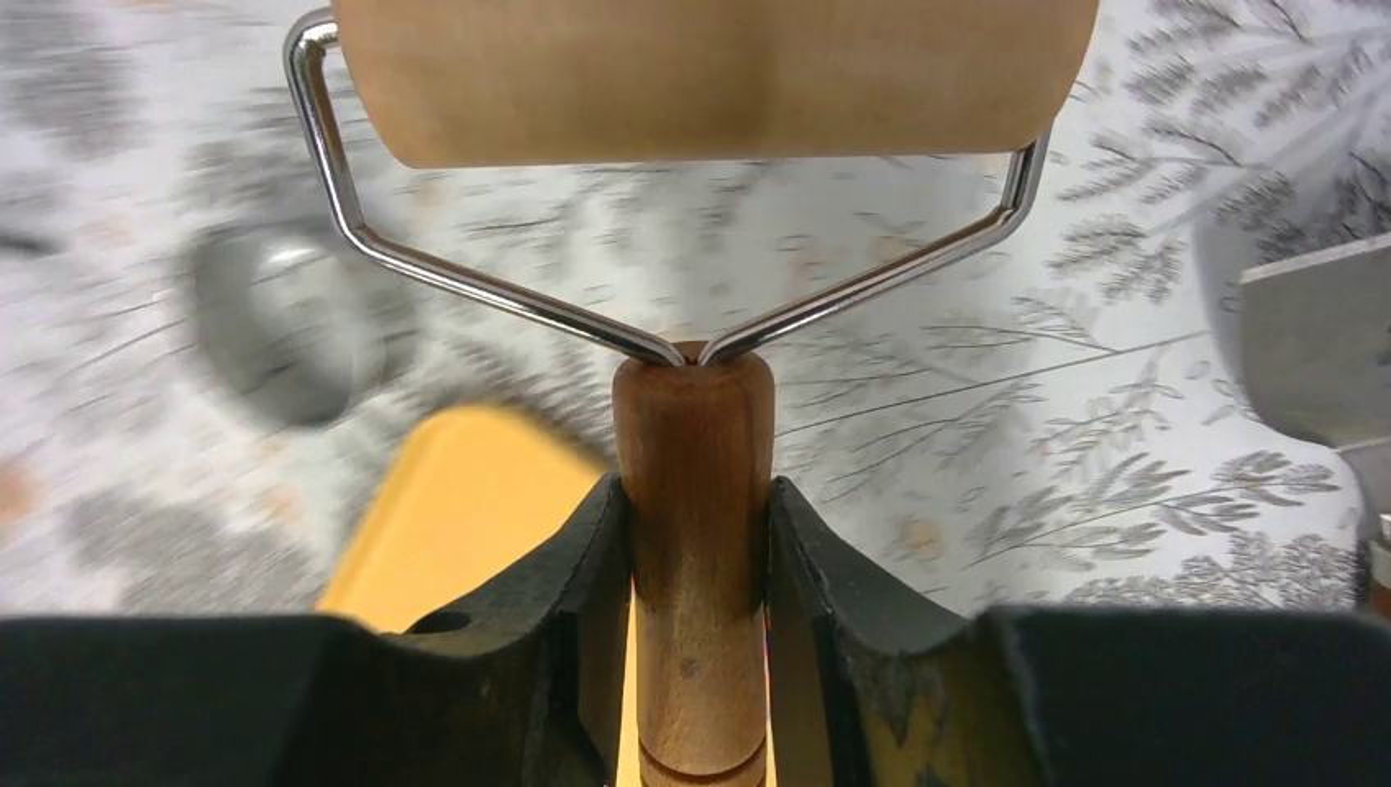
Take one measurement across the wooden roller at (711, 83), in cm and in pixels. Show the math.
True size: about 9.2 cm
Edge pixels: (355, 83), (1071, 83)
Size in the image = 1071 - 355 = 716 px
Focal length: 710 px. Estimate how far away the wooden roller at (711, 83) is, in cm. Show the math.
Depth = focal length * true size / size in the image = 710 * 9.2 / 716 = 9.1 cm
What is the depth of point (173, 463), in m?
0.29
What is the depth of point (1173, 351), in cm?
20.9
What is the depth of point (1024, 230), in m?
0.20
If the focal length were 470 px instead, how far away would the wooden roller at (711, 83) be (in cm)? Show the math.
Depth = focal length * true size / size in the image = 470 * 9.2 / 716 = 6.0 cm
